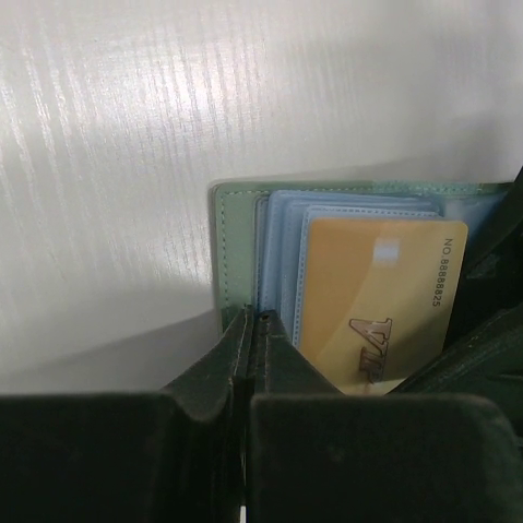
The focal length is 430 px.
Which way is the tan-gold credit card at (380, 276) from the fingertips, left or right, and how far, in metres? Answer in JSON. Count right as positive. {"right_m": 0.041}
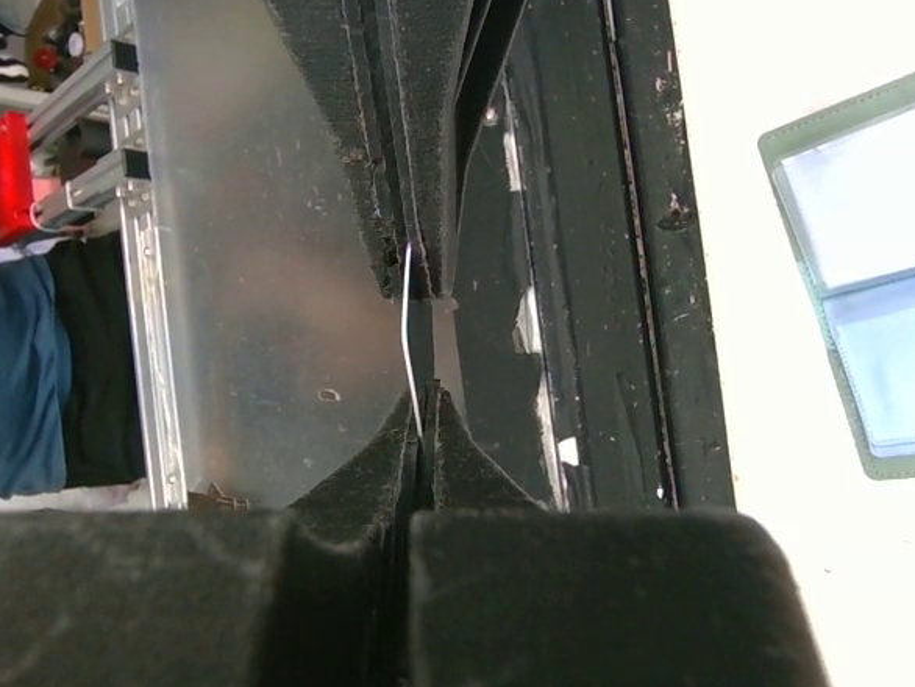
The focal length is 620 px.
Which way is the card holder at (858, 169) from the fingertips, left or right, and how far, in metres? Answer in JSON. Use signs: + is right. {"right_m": 0.179}
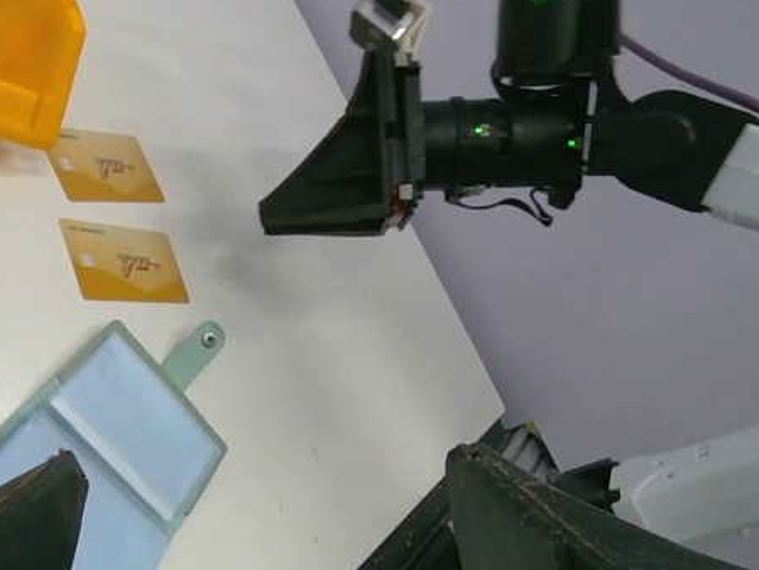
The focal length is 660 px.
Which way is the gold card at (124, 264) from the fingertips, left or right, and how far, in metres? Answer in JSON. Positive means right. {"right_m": -0.100}
